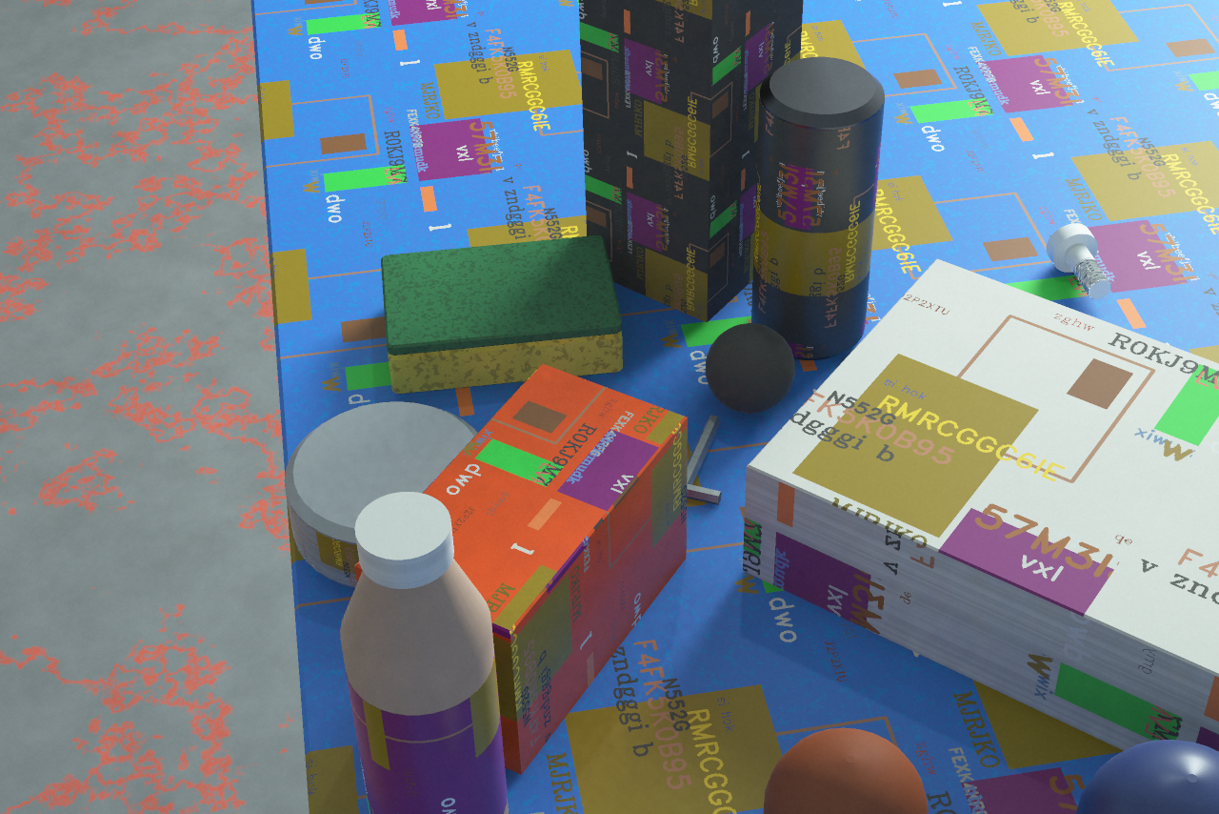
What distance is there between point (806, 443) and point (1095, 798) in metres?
0.186

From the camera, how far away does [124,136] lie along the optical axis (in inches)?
90.11

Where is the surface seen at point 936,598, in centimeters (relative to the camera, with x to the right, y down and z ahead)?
(12.4, 7.2, 74.2)

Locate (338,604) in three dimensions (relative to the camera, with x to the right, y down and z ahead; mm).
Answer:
(-110, 80, 793)

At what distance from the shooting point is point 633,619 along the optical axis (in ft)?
2.549

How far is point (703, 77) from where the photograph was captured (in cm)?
83.5

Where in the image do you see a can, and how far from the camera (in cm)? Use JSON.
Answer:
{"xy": [816, 203], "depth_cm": 83.7}

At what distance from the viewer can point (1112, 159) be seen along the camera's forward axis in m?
1.016

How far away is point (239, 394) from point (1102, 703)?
4.410 feet

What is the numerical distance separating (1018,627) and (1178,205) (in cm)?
34.6

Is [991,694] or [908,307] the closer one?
[991,694]

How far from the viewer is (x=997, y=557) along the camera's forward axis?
0.723m

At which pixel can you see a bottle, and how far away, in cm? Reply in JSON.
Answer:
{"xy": [421, 667], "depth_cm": 62.0}

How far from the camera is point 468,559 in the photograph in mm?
700

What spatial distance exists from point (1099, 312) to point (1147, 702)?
0.267 meters

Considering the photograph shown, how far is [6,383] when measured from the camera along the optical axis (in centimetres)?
196.1

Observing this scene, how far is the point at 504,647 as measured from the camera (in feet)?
2.235

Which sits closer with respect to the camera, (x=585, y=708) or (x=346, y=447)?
(x=585, y=708)

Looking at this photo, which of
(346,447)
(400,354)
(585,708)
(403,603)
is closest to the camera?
(403,603)
